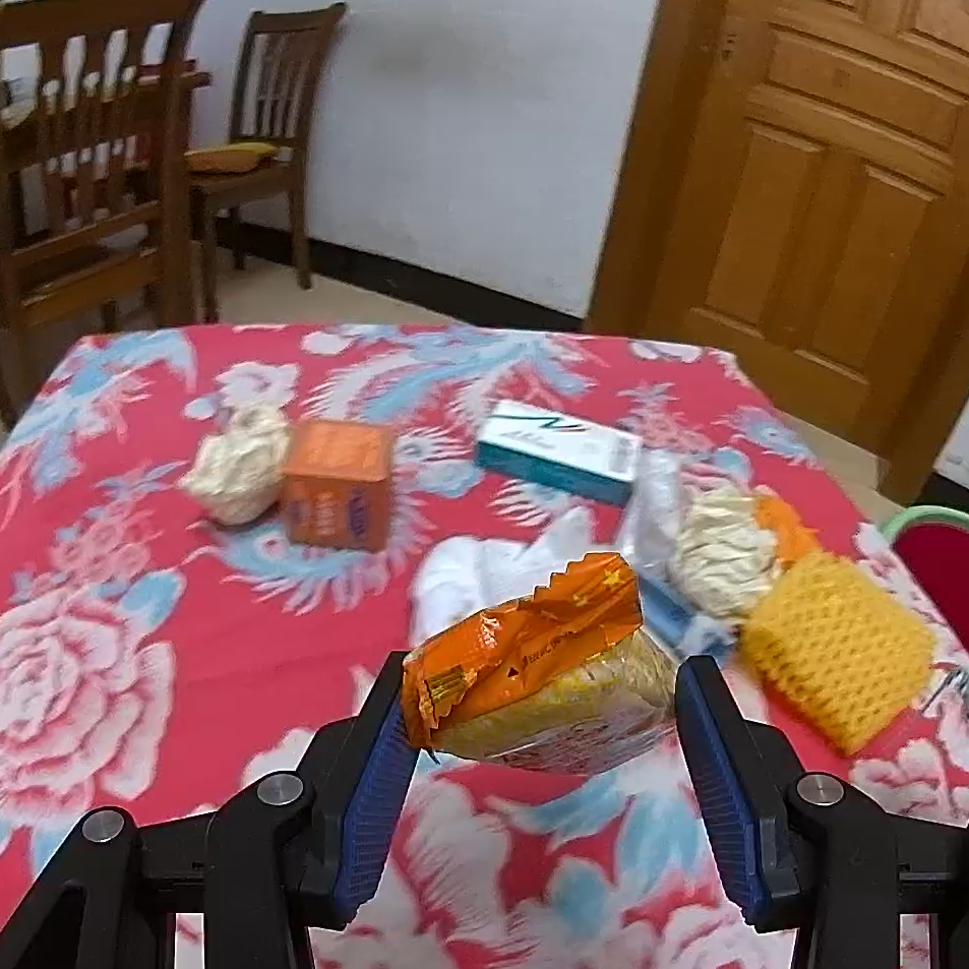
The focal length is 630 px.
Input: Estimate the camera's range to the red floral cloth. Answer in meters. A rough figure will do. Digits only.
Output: 0.17
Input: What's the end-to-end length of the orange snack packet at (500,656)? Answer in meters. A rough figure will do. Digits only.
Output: 0.05
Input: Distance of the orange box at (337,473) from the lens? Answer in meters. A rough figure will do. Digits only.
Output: 0.26
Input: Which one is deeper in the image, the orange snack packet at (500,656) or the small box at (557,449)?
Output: small box
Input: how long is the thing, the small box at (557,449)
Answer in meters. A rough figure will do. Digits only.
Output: 0.09
